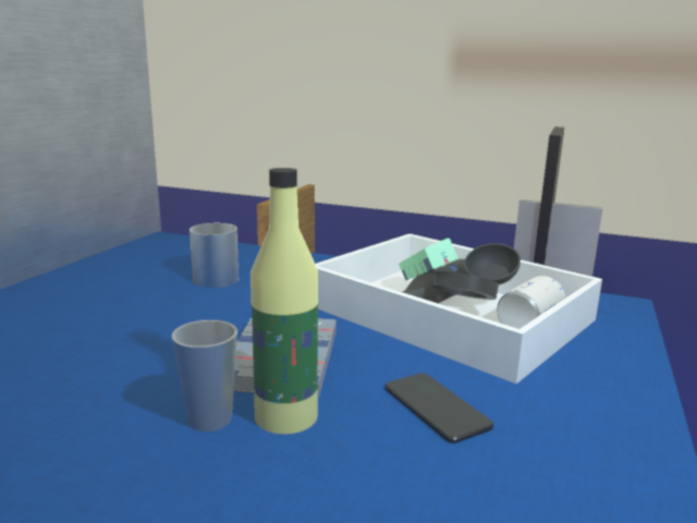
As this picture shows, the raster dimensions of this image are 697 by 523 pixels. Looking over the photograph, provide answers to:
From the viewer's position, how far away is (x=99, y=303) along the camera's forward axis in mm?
1045

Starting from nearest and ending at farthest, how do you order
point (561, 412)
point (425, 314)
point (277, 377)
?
point (277, 377) < point (561, 412) < point (425, 314)

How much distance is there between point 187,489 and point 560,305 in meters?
0.583

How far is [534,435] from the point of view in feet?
2.276

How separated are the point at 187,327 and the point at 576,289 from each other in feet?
2.203

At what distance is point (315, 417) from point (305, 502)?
5.51 inches

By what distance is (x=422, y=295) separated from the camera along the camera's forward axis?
100.6 cm

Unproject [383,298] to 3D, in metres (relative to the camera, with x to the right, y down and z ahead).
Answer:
(0.056, 0.058, 0.934)

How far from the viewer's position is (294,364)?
0.660 metres

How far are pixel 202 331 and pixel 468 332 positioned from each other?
37.3 centimetres

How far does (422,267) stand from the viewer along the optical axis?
993 millimetres

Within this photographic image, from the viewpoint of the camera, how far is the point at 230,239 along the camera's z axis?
112.0 cm

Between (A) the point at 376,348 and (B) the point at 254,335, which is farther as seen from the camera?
(A) the point at 376,348

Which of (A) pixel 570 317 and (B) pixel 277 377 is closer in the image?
(B) pixel 277 377

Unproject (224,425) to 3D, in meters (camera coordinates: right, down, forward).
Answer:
(-0.146, 0.193, 0.696)

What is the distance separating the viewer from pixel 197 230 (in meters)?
1.163

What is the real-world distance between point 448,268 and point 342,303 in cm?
21.5

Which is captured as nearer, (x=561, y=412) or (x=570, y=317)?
(x=561, y=412)

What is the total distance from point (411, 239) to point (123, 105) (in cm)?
71.6

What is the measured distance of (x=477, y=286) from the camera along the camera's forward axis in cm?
93.4

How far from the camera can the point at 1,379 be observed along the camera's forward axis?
0.788m

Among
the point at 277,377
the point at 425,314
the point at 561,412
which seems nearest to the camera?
the point at 277,377

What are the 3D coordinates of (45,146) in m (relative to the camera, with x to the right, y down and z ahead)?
(-0.592, -0.224, 1.152)
